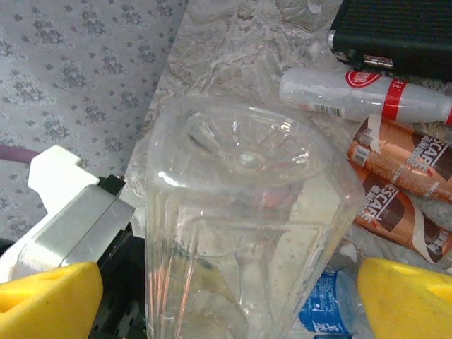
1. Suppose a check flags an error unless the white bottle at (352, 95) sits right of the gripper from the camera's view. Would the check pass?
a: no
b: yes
b
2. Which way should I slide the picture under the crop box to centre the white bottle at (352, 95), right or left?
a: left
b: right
a
